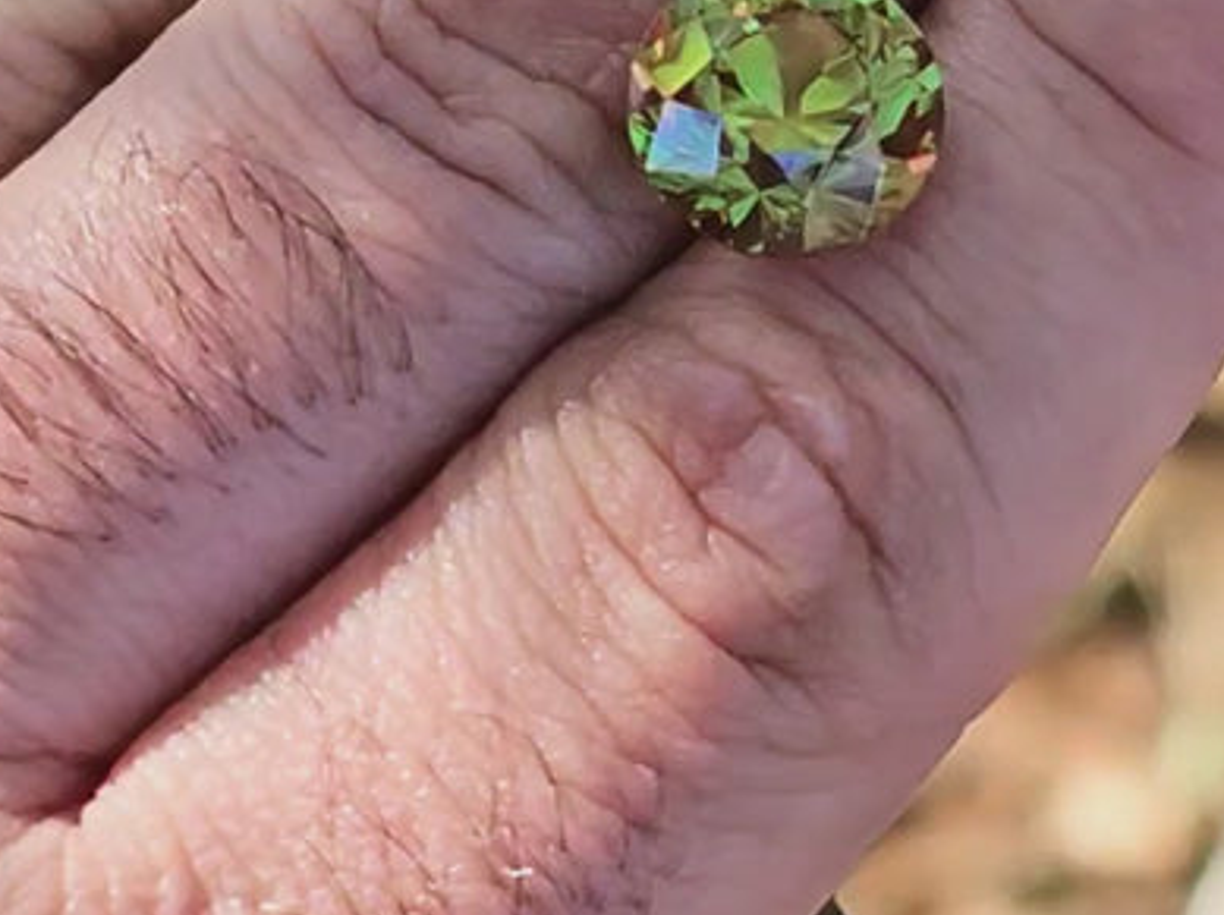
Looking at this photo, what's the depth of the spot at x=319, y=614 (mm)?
208 mm
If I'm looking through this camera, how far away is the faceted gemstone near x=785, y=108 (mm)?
209 mm
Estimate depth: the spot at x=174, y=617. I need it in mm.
208 mm
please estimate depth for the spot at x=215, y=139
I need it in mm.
215 mm
